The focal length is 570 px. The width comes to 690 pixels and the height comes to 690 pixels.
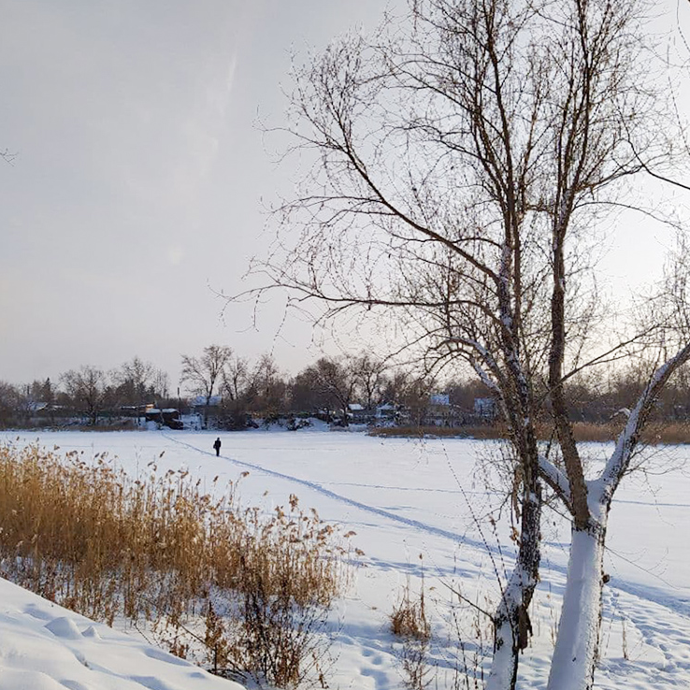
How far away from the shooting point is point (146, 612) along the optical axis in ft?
16.5

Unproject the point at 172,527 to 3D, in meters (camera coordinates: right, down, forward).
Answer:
(-1.97, 2.09, 6.56)

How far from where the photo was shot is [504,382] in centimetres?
388

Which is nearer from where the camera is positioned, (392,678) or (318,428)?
(392,678)

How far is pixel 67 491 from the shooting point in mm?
7397

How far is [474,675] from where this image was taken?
176 inches

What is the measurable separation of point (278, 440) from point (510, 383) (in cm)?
3881

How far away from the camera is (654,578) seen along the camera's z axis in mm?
8553

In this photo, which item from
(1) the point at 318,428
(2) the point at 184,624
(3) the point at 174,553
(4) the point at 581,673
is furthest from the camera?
(1) the point at 318,428

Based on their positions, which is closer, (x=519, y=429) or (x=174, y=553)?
(x=519, y=429)

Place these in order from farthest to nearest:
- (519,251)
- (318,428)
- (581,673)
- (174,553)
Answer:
(318,428) > (174,553) > (519,251) > (581,673)

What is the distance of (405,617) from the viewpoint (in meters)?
5.67

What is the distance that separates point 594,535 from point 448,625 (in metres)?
2.84

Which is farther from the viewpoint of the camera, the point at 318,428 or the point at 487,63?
the point at 318,428

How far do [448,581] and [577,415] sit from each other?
147 inches

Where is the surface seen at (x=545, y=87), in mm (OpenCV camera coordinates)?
(1516, -1944, 4340)

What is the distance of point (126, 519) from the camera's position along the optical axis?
21.6ft

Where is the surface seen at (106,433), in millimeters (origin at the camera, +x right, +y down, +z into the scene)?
(-19832, 7356, 47815)

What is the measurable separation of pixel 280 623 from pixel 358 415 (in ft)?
202

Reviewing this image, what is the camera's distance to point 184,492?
8.13m

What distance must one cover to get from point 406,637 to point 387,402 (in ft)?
9.38

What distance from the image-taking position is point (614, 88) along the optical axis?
13.7 feet

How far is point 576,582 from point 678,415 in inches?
108
